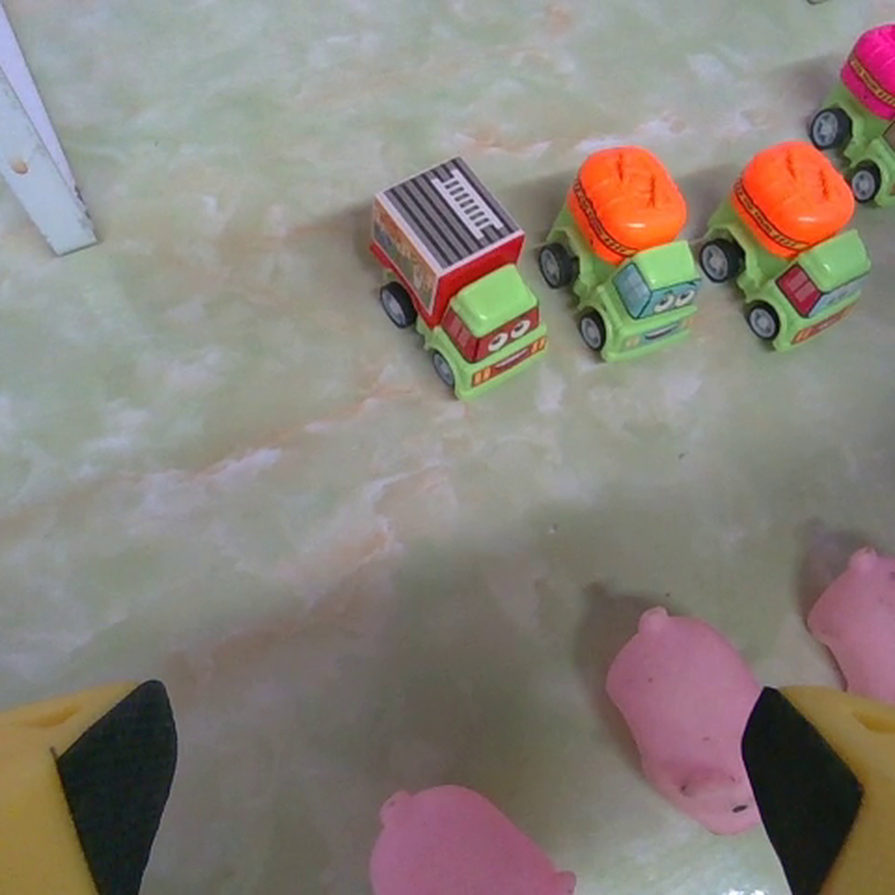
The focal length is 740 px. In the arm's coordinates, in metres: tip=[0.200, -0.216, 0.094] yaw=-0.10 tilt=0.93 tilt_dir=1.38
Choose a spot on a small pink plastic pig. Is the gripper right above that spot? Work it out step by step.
Small pink plastic pig: pixel (685, 690)
Where the gripper would land: (418, 715)
Error right in the image ≈ 0.055 m
Error up in the image ≈ 0.005 m
Image right, in the arm's axes = (cos(yaw), sin(yaw)) = (cos(-0.10), sin(-0.10)) = (0.995, -0.100)
Image up, in the arm's axes = (-sin(yaw), cos(yaw)) = (0.100, 0.995)
Move = error right * image right + error up * image up = 0.055 * (0.995, -0.100) + 0.005 * (0.100, 0.995) = (0.055, -0.001) m
New position = tip + move = (0.200, -0.216) + (0.055, -0.001) = (0.255, -0.217) m
Length of the move = sqrt(0.055^2 + (-0.001)^2) = 0.055 m
Lined up (within 0.02 m)? 0.055 >= 0.02, so no
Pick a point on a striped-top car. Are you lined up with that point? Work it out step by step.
Striped-top car: pixel (448, 241)
Where the gripper would land: (418, 715)
Error right in the image ≈ 0.000 m
Error up in the image ≈ 0.103 m
Image right, in the arm's axes = (cos(yaw), sin(yaw)) = (cos(-0.10), sin(-0.10)) = (0.995, -0.100)
Image up, in the arm's axes = (-sin(yaw), cos(yaw)) = (0.100, 0.995)
Move = error right * image right + error up * image up = 0.000 * (0.995, -0.100) + 0.103 * (0.100, 0.995) = (0.010, 0.102) m
New position = tip + move = (0.200, -0.216) + (0.010, 0.102) = (0.210, -0.114) m
Length of the move = sqrt(0.010^2 + 0.102^2) = 0.102 m
Lined up (within 0.02 m)? 0.102 >= 0.02, so no
